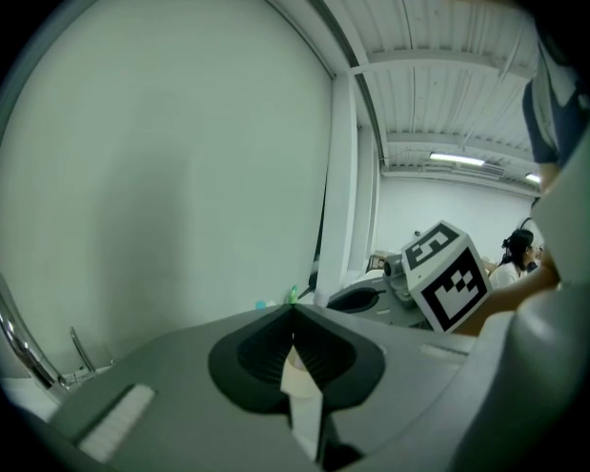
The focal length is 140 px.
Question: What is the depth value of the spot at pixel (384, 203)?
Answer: 335.0 centimetres

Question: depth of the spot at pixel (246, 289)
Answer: 60.0 centimetres

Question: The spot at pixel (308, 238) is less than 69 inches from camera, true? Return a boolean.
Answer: True

